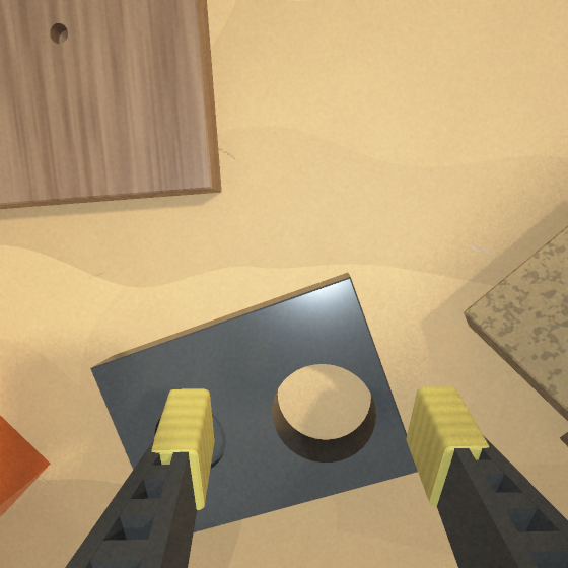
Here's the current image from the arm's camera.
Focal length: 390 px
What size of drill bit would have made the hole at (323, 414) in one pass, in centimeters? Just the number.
3
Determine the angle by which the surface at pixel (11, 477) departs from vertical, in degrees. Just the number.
0
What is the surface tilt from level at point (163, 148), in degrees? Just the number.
0
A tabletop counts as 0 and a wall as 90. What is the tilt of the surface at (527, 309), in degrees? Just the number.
35
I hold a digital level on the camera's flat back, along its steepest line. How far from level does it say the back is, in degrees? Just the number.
9
